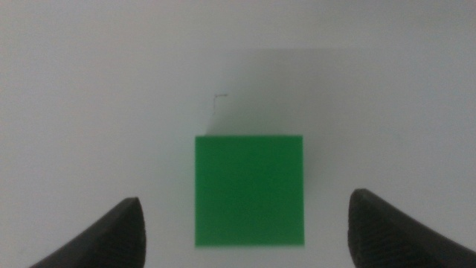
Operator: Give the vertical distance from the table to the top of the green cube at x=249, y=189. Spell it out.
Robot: five centimetres
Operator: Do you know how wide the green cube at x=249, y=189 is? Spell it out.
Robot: five centimetres
